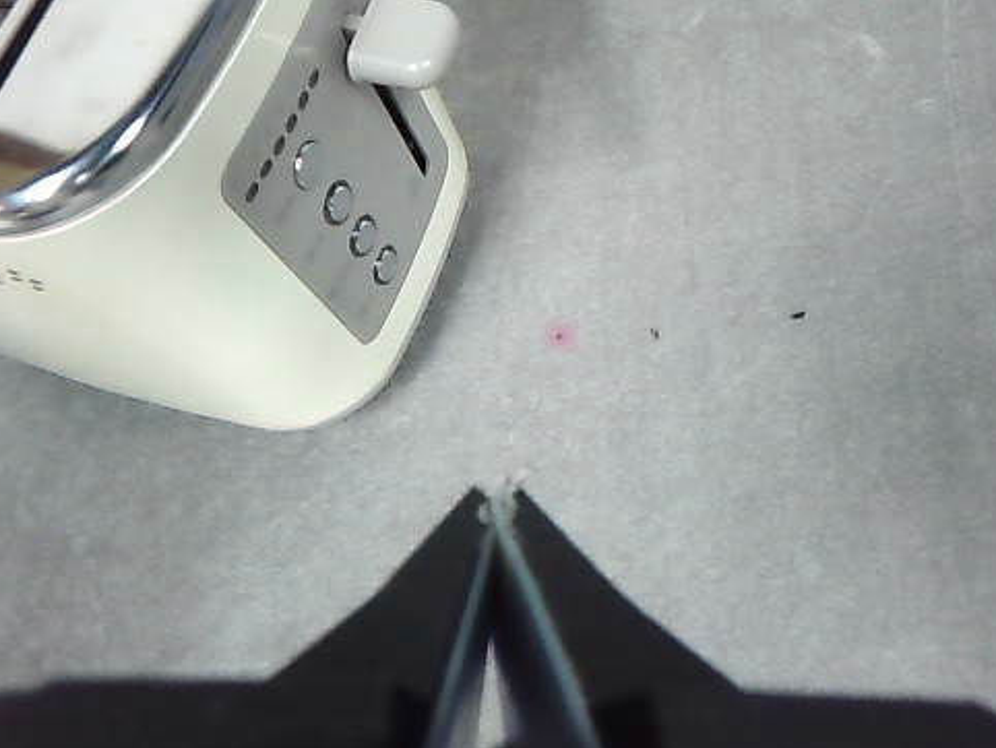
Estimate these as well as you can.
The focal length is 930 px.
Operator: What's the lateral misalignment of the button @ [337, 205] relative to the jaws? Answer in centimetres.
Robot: 5.2 left
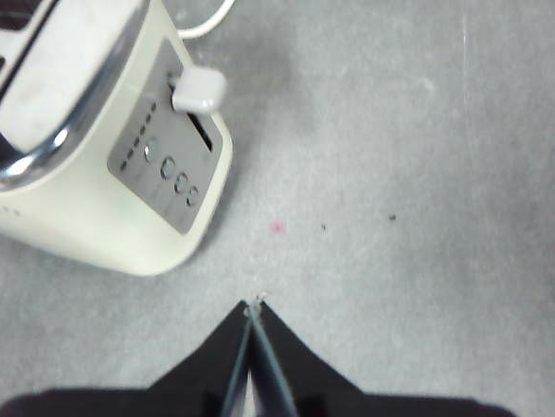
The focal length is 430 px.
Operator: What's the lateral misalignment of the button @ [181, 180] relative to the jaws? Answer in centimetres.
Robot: 5.1 left
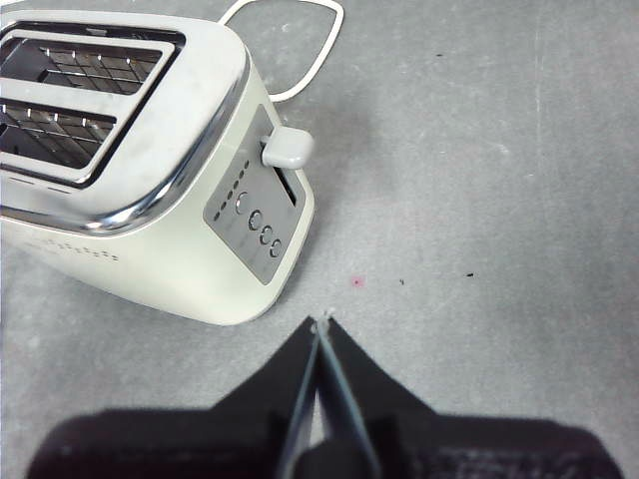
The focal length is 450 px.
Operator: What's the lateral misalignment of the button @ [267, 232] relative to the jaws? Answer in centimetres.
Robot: 4.1 left
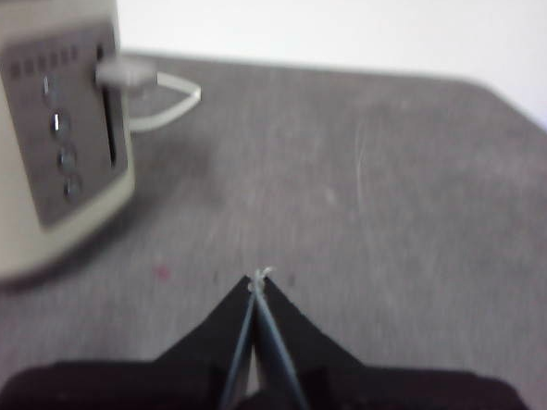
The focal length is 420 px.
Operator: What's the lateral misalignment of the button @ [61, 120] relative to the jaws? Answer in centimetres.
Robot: 10.9 left
